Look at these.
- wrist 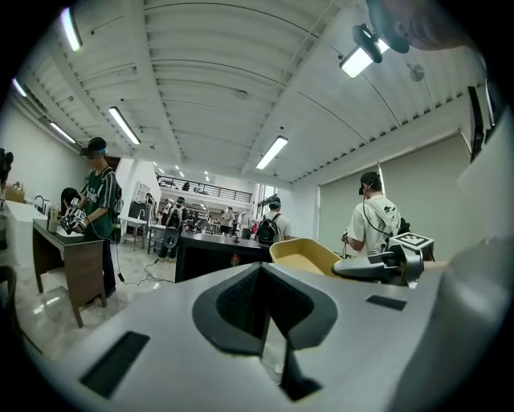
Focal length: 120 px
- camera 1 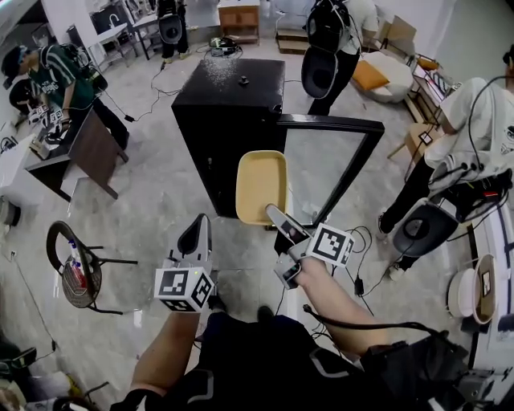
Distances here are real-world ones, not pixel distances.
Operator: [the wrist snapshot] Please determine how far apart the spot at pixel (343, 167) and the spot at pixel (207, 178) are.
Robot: about 4.91 m
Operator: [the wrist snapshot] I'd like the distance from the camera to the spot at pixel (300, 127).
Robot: about 1.81 m
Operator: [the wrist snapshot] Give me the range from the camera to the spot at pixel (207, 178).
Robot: about 5.00 m
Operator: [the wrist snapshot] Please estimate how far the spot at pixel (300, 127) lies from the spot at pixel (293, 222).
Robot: about 2.82 m
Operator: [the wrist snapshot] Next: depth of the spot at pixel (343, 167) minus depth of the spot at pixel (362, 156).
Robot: about 0.45 m
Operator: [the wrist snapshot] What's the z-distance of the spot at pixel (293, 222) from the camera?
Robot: about 3.87 m
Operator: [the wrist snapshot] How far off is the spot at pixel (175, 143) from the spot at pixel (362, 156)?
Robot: about 4.14 m
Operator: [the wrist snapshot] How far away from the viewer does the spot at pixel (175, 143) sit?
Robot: about 2.40 m
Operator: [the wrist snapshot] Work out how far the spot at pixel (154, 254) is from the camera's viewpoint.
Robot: about 2.45 m
